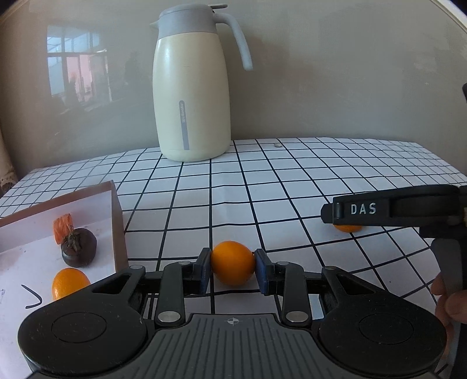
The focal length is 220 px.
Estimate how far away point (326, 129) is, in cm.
46.7
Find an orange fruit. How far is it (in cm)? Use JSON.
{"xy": [233, 262], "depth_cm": 13.0}
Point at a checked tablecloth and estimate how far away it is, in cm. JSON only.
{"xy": [292, 181], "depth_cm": 29.3}
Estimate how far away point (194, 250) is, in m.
0.193
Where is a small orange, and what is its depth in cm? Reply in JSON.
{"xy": [70, 282], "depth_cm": 11.8}
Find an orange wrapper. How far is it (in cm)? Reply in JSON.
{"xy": [62, 226], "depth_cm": 18.2}
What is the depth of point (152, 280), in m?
0.090
